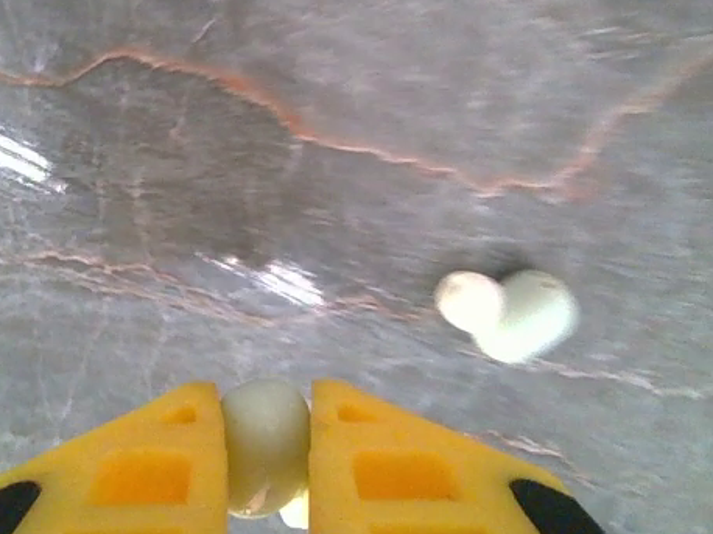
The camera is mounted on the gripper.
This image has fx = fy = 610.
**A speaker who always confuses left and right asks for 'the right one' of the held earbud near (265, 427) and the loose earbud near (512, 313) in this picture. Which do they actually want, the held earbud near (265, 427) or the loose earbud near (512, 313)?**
The held earbud

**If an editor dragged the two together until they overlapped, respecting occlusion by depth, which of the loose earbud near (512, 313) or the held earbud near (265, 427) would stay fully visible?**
The held earbud

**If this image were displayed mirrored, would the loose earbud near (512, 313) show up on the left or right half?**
Left

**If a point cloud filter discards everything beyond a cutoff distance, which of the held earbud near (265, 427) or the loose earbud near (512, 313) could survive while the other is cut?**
The held earbud

